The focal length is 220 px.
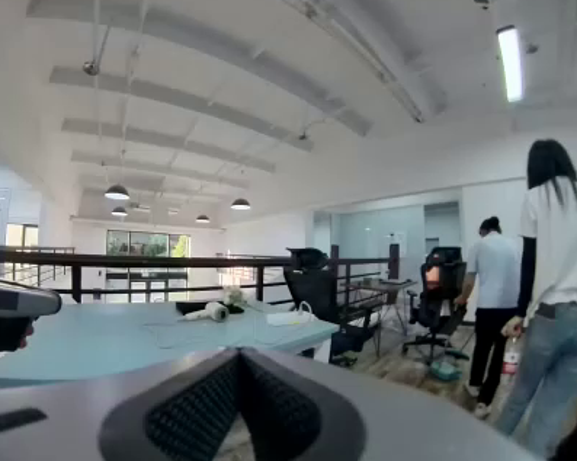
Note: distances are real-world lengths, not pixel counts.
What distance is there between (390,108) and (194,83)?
342.0 centimetres

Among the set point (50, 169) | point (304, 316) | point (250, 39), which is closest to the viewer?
point (304, 316)

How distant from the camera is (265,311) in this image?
114.3 centimetres

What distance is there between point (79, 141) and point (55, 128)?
29.81 inches

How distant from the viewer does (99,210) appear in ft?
16.303

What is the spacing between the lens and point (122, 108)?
3.098 metres

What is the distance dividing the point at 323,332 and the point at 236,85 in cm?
371.3

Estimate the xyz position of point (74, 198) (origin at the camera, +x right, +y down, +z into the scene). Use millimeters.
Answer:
(-6214, -1026, 4593)

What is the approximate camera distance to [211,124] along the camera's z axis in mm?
4133

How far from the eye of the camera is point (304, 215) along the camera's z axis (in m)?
5.789

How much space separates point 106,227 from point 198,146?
362.9 cm

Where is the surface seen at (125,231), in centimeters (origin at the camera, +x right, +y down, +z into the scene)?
(-462.0, 1.7, 520.3)

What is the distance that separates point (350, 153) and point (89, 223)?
23.709ft

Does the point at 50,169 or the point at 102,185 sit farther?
the point at 102,185

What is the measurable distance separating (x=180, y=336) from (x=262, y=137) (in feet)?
15.896

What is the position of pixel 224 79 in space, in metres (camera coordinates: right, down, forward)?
(-0.910, -2.386, 2.955)

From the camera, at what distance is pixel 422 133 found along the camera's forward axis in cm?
361.6

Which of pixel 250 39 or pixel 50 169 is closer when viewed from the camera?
pixel 250 39

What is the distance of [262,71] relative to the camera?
2690 mm

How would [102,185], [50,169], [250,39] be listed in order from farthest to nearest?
[102,185] → [50,169] → [250,39]

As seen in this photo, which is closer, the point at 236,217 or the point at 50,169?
the point at 50,169

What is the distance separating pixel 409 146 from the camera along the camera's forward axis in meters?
3.811

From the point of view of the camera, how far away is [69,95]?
2.264 metres
